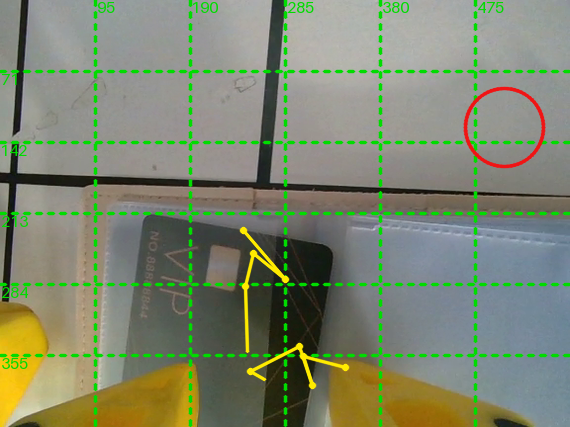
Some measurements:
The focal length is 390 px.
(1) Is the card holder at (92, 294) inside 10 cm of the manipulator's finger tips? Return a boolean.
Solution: True
